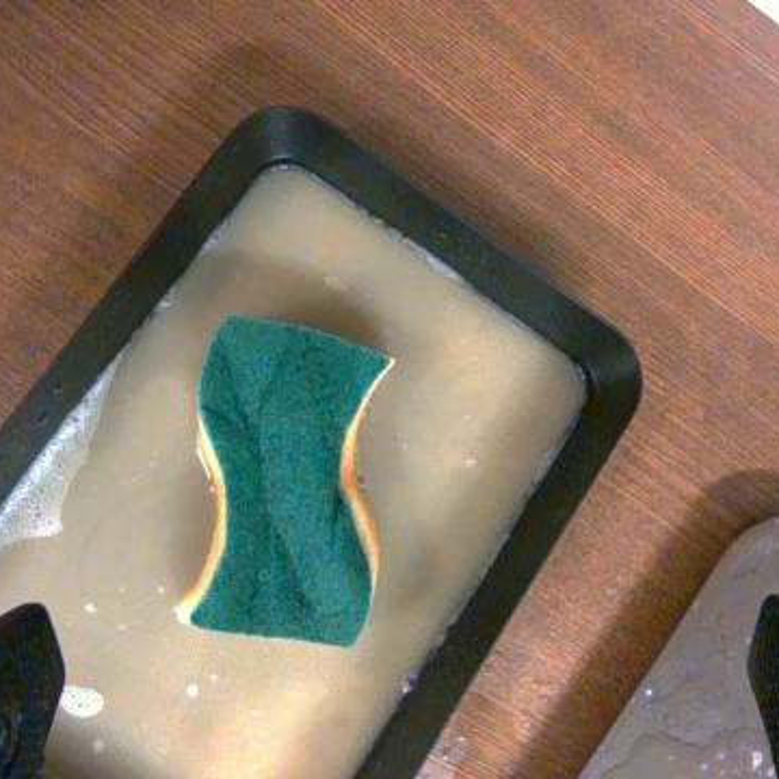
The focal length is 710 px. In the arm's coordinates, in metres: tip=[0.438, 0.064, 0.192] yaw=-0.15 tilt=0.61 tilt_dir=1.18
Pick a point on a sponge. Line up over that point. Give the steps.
Sponge: pixel (286, 583)
Going straight down, the gripper lands at: (332, 543)
Offset right in the image ≈ -0.016 m
Offset up in the image ≈ -0.015 m
Image right, in the arm's axes = (cos(yaw), sin(yaw)) = (cos(-0.15), sin(-0.15)) = (0.989, -0.149)
Image up, in the arm's axes = (-sin(yaw), cos(yaw)) = (0.149, 0.989)
Move = offset right · image right + offset up · image up = -0.016 · (0.989, -0.149) + (-0.015) · (0.149, 0.989) = (-0.018, -0.012) m
Goal = tip + move = (0.438, 0.064) + (-0.018, -0.012) = (0.420, 0.052) m
Length of the move = √((-0.018)² + (-0.012)²) = 0.022 m
Lined up to begin with (within 0.02 m)? 0.022 ≥ 0.02, so no
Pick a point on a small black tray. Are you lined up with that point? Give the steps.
Small black tray: pixel (286, 137)
Going straight down, the gripper lands at: (332, 543)
Offset right in the image ≈ -0.022 m
Offset up in the image ≈ 0.159 m
Image right, in the arm's axes = (cos(yaw), sin(yaw)) = (cos(-0.15), sin(-0.15)) = (0.989, -0.149)
Image up, in the arm's axes = (-sin(yaw), cos(yaw)) = (0.149, 0.989)
Move = offset right · image right + offset up · image up = -0.022 · (0.989, -0.149) + 0.159 · (0.149, 0.989) = (0.002, 0.161) m
Goal = tip + move = (0.438, 0.064) + (0.002, 0.161) = (0.440, 0.225) m
Length of the move = √(0.002² + 0.161²) = 0.161 m
Lined up (within 0.02 m)? 0.161 ≥ 0.02, so no
